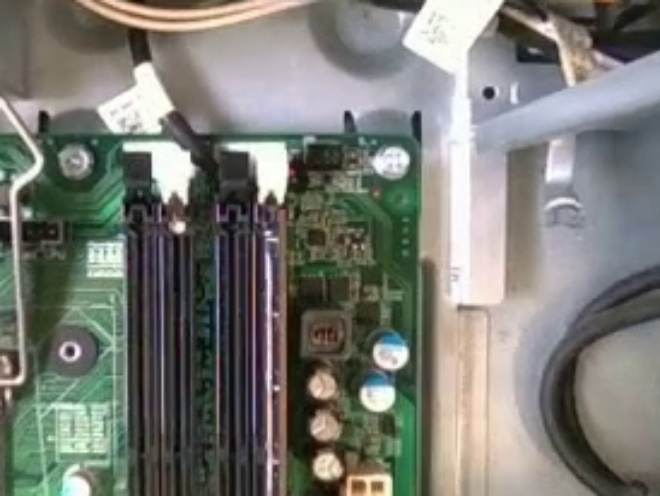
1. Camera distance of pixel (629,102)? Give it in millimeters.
145 mm or so.
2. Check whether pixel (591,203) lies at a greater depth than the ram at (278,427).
yep
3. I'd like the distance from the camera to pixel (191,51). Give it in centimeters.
Around 22 cm.
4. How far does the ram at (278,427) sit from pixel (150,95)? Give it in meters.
0.08 m or so.
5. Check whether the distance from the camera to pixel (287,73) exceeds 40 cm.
nope
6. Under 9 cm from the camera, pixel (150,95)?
nope
